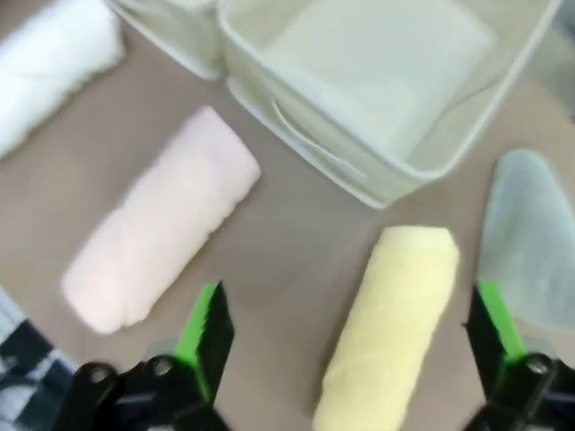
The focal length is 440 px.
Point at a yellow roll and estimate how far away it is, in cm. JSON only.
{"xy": [391, 332], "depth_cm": 36.6}
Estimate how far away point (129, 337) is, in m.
0.387
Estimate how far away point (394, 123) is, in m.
0.468
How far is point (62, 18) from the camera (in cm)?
35.2
